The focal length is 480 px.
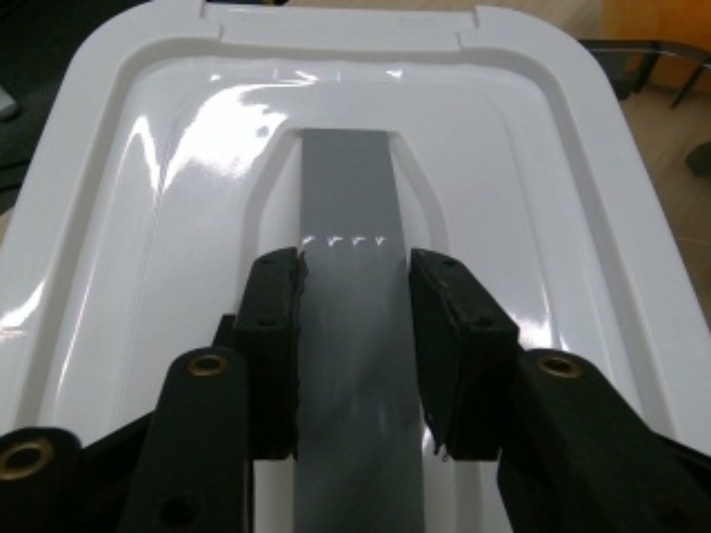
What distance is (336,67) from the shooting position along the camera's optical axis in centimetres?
15.4

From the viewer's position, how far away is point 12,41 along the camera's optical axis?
158.3cm

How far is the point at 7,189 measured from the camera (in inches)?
48.58

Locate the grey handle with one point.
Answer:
[347,200]

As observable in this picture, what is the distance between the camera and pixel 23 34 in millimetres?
1600

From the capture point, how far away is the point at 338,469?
0.083 m

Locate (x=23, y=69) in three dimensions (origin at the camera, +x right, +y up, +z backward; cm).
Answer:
(-110.4, 65.5, -150.2)

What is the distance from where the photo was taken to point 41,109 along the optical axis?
1.395m

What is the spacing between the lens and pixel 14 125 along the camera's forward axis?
1368 millimetres

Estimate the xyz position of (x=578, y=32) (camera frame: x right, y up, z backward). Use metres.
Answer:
(0.198, 0.209, -0.447)

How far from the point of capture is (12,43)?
1578 mm
